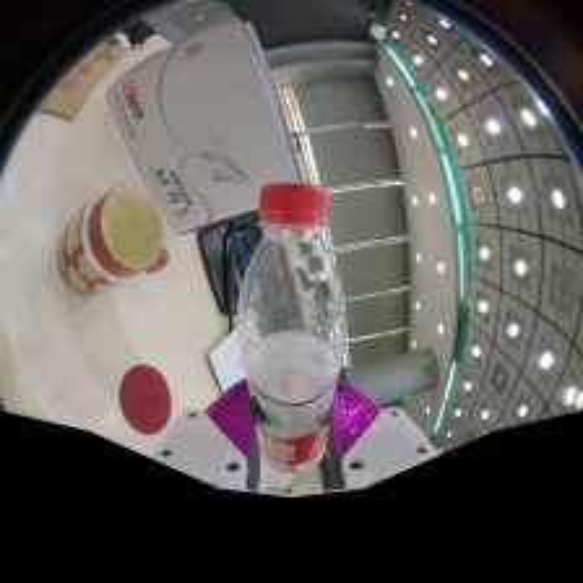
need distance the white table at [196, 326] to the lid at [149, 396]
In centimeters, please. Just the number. 16.3
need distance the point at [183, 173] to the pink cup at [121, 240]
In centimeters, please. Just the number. 16.4
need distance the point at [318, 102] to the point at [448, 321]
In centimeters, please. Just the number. 497.8
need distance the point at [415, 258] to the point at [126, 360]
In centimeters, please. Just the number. 527.7
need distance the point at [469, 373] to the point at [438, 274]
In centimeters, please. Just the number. 186.5
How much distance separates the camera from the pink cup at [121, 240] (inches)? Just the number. 5.6
